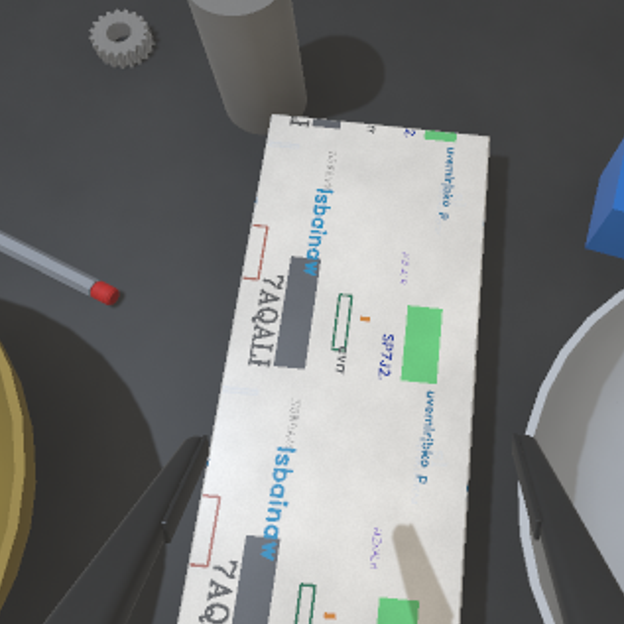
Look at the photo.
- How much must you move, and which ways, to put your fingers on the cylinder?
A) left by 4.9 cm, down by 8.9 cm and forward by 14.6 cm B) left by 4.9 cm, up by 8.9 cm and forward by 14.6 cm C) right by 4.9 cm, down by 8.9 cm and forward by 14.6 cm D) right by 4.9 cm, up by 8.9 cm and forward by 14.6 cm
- B) left by 4.9 cm, up by 8.9 cm and forward by 14.6 cm
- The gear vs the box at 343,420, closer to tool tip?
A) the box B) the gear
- A) the box
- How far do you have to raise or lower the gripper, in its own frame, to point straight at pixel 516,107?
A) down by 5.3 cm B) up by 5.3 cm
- B) up by 5.3 cm
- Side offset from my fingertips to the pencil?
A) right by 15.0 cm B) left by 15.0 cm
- B) left by 15.0 cm
